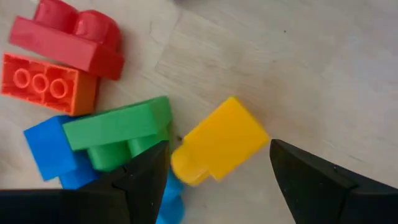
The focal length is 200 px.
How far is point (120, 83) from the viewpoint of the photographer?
0.506 feet

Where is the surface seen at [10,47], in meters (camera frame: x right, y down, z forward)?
(-0.169, -0.059, 0.178)

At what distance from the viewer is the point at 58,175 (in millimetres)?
142

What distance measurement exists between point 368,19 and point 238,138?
0.107 metres

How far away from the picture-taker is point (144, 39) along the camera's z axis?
0.148 m

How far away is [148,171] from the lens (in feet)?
0.240

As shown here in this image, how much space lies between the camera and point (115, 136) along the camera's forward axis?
0.423ft

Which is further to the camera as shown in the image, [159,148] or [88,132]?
[88,132]

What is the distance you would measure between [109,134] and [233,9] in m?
0.115

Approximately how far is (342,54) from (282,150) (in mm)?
83

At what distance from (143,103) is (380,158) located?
155 mm

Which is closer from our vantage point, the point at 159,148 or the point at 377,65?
the point at 159,148

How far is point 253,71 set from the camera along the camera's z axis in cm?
13.6

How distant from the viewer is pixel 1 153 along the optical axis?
0.632ft

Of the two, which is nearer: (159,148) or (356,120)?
(159,148)

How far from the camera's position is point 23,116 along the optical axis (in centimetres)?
18.3

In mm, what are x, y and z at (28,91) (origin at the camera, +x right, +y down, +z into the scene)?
(-131, -17, 152)
